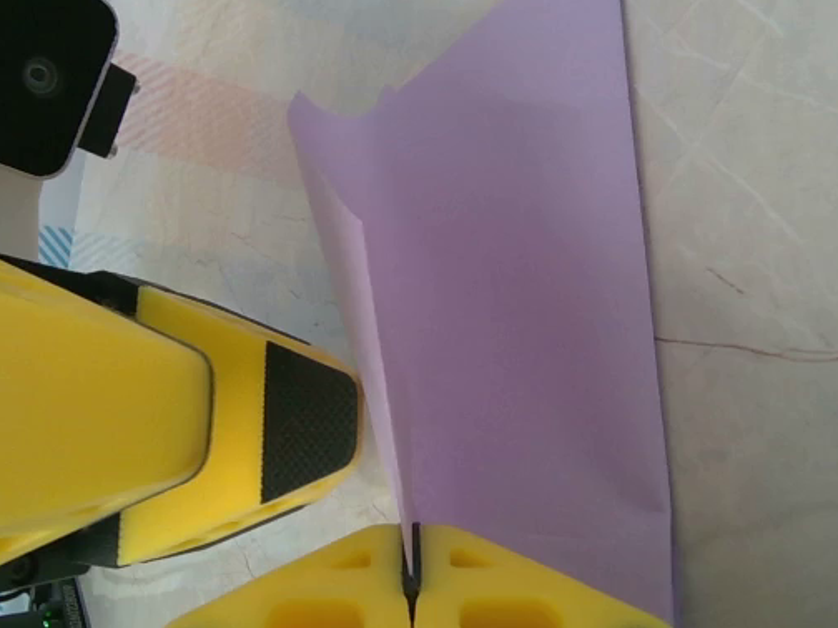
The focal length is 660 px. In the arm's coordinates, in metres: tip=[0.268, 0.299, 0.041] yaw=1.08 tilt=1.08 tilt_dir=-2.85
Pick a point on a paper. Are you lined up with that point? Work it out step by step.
Paper: at (474, 205)
Spot straight below the gripper: (557, 543)
Offset right in the picture ≈ -0.016 m
Offset up in the picture ≈ 0.066 m
Picture right, in the arm's axes = (cos(yaw), sin(yaw)) = (cos(1.08), sin(1.08)) = (0.471, 0.882)
Picture up, in the arm's axes = (-sin(yaw), cos(yaw)) = (-0.882, 0.471)
Move = offset right × picture right + offset up × picture up = -0.016 × (0.471, 0.882) + 0.066 × (-0.882, 0.471) = (-0.066, 0.017) m
Target = tip + move = (0.268, 0.299) + (-0.066, 0.017) = (0.202, 0.316) m
Distance to move = √((-0.066)² + 0.017²) = 0.068 m
Lined up (within 0.02 m)? 0.068 ≥ 0.02, so no
